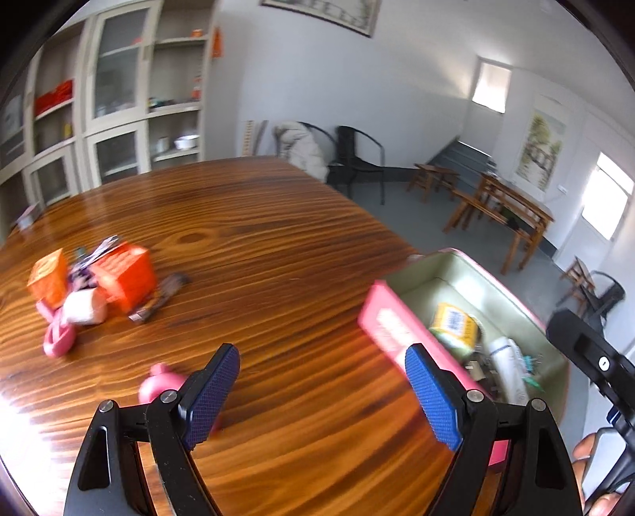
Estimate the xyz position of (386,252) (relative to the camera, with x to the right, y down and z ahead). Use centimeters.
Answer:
(10.3, -4.3, 37.5)

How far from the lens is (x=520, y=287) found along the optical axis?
1760 millimetres

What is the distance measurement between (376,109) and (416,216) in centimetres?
128.0

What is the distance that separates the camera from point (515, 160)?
8.666 feet

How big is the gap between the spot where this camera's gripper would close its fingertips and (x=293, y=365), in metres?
0.091

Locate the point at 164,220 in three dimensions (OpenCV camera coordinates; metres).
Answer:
(-0.270, -0.102, 0.349)

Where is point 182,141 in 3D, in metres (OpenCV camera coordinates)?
(-0.910, -0.911, 1.231)

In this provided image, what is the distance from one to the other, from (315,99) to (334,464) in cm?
238.5

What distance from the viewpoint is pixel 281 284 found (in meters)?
0.283

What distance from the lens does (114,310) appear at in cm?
20.2

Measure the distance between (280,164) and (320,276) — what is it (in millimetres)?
500

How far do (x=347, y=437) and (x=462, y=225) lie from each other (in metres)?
2.913

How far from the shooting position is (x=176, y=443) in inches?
1.89

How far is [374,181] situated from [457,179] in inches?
61.04

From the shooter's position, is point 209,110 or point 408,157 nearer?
point 209,110

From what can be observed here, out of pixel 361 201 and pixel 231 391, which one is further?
pixel 361 201

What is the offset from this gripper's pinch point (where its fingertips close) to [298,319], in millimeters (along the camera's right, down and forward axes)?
(-23, 6, 118)

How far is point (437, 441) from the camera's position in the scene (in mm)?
164

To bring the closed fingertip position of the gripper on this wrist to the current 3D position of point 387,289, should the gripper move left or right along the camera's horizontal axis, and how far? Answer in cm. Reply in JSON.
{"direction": "right", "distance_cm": 5.8}

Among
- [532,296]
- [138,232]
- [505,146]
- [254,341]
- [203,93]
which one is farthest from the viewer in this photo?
[505,146]

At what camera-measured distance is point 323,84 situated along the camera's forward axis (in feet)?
5.535

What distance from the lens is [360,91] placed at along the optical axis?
6.291 ft

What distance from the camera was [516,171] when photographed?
2701 mm

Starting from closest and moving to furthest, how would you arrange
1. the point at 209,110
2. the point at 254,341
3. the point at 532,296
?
1. the point at 254,341
2. the point at 209,110
3. the point at 532,296

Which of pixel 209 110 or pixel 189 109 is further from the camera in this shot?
pixel 209 110

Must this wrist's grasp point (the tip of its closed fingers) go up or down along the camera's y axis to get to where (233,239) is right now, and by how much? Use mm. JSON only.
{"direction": "up", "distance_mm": 94}

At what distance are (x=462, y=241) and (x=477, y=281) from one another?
2257 mm
